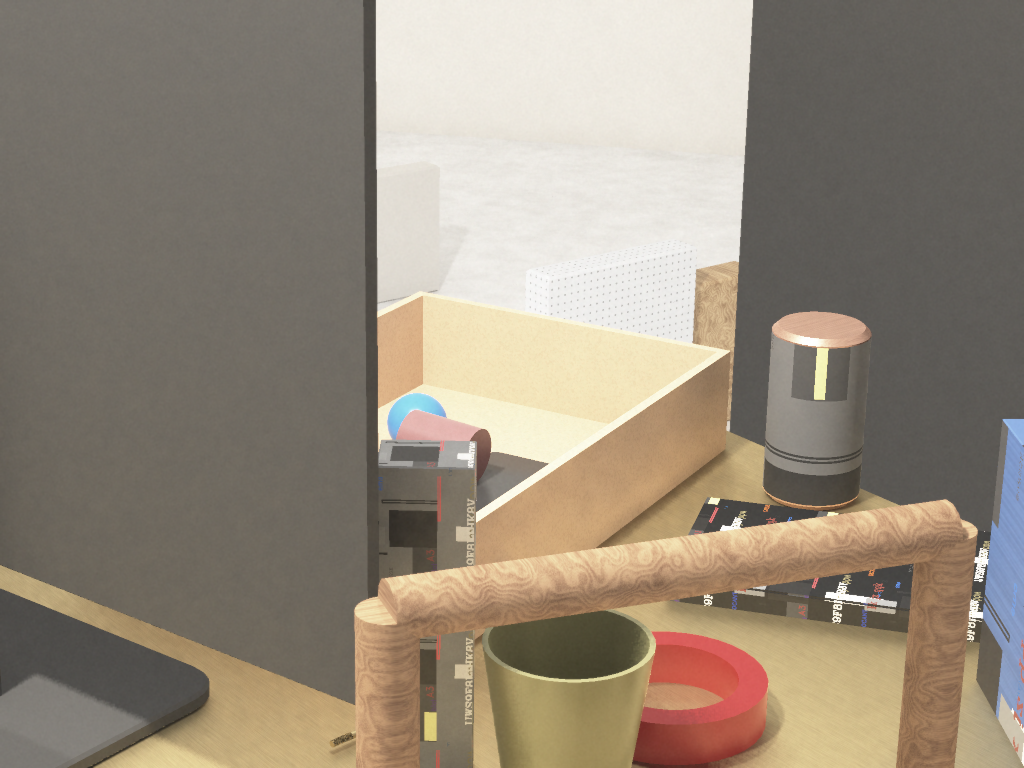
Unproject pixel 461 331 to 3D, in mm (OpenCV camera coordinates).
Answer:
(-38, -40, 1625)

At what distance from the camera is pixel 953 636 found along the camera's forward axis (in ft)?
3.170

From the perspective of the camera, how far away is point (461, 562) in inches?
41.20

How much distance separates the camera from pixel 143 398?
103.0cm

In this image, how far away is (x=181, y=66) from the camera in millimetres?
954

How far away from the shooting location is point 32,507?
1106 mm

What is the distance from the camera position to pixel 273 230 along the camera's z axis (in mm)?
947

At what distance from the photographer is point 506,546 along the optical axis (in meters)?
1.271

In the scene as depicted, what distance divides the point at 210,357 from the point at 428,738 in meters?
0.231

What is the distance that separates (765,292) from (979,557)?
0.732 m

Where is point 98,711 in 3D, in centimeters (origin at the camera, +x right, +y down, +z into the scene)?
(-22.2, 17.6, 114.9)

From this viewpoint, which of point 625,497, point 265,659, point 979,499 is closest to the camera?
point 265,659

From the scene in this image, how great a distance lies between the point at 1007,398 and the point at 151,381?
39.49 inches

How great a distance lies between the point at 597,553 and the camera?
89.9 cm

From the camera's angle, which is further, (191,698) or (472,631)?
(191,698)

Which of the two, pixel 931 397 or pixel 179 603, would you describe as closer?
pixel 179 603

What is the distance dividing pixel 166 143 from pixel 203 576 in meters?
0.213
